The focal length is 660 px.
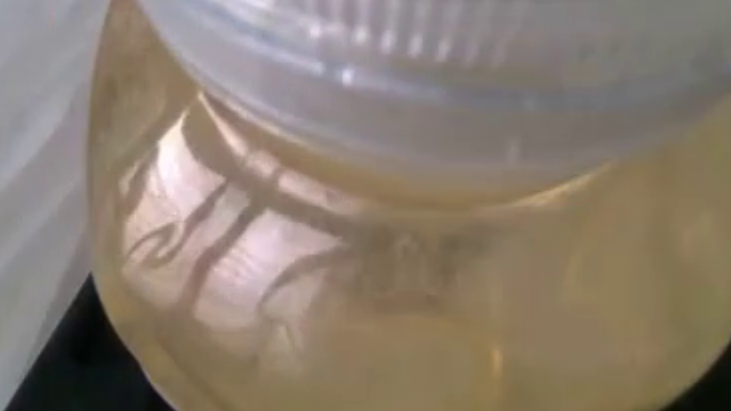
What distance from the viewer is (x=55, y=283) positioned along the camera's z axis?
0.752 feet

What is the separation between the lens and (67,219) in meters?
0.234

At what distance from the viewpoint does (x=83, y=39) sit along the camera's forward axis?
208 millimetres

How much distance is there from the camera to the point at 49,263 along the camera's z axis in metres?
0.227

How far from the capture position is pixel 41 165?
214mm

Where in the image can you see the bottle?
(431, 299)

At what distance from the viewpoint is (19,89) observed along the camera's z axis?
0.196 meters
